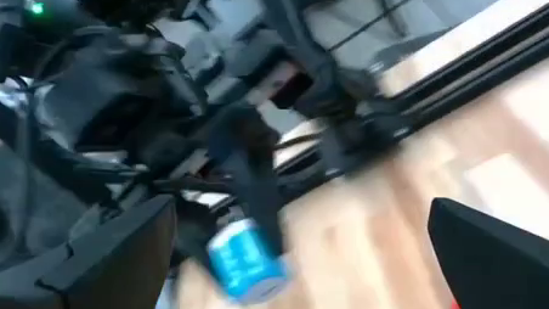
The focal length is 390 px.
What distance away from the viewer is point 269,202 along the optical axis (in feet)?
0.711

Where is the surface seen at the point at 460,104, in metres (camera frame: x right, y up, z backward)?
(0.243, 0.066, -0.516)

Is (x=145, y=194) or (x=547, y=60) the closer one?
(x=145, y=194)

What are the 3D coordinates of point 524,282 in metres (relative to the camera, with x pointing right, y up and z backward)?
(0.047, -0.024, -0.075)

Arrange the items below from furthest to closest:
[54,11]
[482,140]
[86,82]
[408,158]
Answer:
[408,158] > [482,140] > [54,11] > [86,82]

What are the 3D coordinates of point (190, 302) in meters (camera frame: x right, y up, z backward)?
(-0.125, -0.217, -0.584)

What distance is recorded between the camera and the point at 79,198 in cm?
56.0

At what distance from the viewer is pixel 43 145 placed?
1.703 ft

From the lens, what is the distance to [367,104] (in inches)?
20.99

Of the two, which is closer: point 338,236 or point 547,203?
point 547,203

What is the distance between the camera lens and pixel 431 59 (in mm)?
618

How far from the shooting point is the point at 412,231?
0.439m

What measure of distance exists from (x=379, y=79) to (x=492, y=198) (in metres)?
0.313

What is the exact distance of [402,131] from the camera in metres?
0.523

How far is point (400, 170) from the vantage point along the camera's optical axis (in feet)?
1.663

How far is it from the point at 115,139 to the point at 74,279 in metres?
0.177

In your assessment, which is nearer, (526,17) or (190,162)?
(190,162)

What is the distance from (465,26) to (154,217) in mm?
659

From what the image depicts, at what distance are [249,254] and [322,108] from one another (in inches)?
13.43

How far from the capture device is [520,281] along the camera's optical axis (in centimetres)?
7.5

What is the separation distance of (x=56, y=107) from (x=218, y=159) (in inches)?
3.44

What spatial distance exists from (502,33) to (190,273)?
22.54 inches

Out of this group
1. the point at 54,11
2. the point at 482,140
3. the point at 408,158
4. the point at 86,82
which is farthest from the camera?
the point at 408,158
